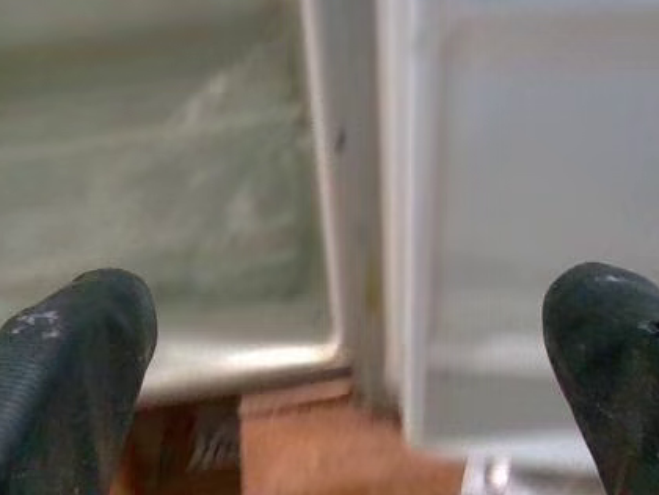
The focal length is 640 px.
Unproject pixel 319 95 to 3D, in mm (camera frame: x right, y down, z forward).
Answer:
(-7, -97, 409)

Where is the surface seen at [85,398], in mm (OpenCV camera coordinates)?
(-29, 18, 73)

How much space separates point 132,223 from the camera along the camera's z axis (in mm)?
605

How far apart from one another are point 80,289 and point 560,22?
0.864 ft

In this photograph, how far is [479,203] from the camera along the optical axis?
1.365ft

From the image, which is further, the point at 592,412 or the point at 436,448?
the point at 436,448

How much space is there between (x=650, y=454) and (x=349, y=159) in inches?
14.21

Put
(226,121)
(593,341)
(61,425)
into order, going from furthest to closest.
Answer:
(226,121), (593,341), (61,425)

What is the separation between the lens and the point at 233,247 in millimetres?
642

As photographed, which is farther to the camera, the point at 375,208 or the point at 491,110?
the point at 375,208

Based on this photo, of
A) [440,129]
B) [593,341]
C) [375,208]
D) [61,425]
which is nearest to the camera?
[61,425]

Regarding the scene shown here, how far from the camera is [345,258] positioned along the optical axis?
0.494 meters

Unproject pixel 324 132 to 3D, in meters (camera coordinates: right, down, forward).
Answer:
(-0.004, -0.076, 0.428)

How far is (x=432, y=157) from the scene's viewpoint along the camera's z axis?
0.335m

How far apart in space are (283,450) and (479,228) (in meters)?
0.313

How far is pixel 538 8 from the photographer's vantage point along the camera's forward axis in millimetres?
279

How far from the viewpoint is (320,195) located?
1.573 feet

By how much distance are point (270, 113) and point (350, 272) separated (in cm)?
16.1

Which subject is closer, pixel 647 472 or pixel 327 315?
pixel 647 472

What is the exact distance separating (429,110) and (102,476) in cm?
26.6

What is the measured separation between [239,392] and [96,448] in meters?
0.591

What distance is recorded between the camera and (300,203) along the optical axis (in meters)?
0.615

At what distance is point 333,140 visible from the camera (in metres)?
0.425
